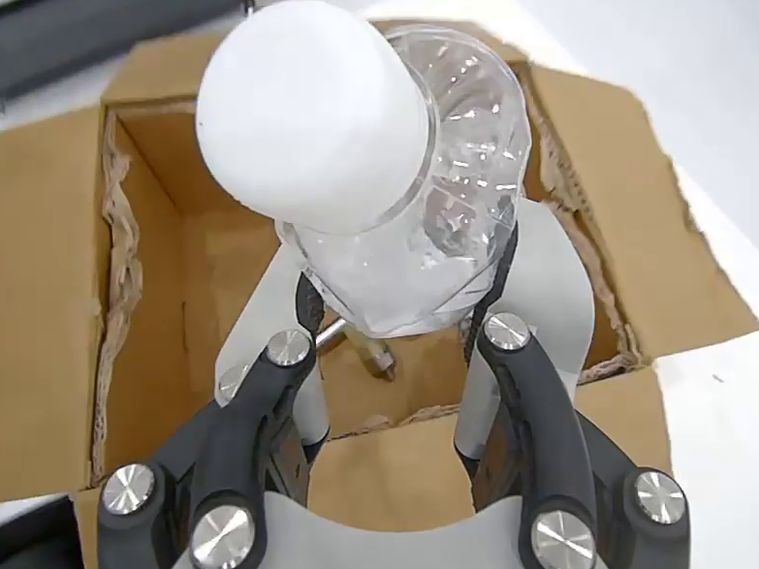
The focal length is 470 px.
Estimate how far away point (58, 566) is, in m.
0.608
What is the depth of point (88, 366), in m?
0.251
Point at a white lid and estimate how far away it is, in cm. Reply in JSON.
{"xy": [308, 115], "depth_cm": 6.8}
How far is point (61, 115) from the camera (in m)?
0.322
